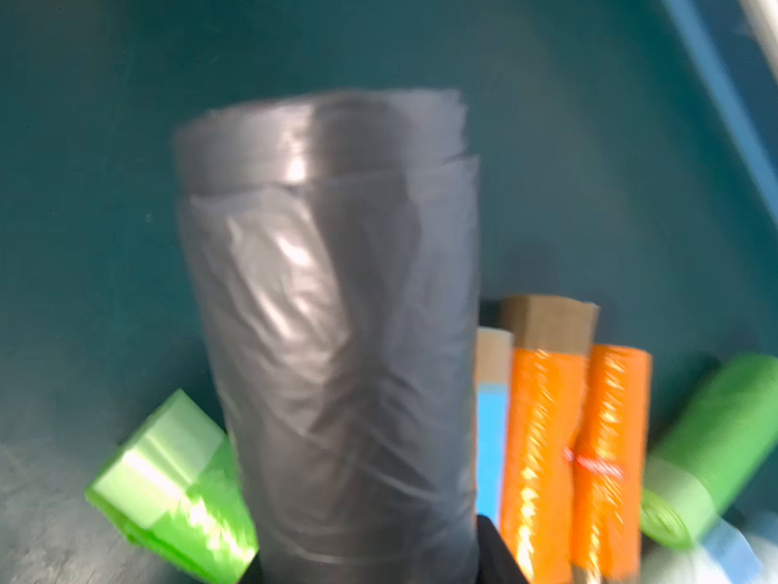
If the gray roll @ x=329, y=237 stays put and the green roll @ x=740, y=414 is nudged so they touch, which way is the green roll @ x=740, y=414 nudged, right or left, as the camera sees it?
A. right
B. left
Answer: B.
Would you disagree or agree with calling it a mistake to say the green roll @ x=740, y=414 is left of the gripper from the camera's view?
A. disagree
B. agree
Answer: B.
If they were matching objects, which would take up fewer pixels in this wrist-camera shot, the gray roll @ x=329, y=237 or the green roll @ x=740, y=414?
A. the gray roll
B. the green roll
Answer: B.
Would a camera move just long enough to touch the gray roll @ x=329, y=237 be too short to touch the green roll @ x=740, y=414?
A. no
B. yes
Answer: B.
